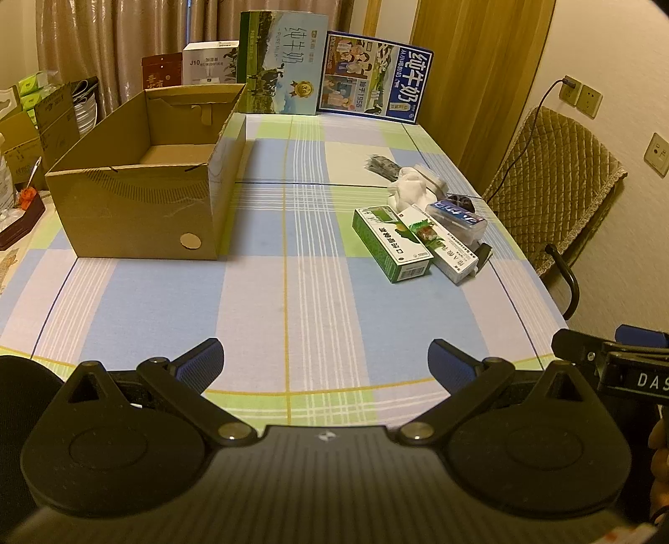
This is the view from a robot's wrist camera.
Would the NumPy slice img[:, :img.shape[1] // 2] include the part of the cardboard box located at <145, 186>?
A: no B: yes
B

Which way should the gripper drift, left or right, to bump into the cardboard box located at <145, 186>?
A: right B: left
B

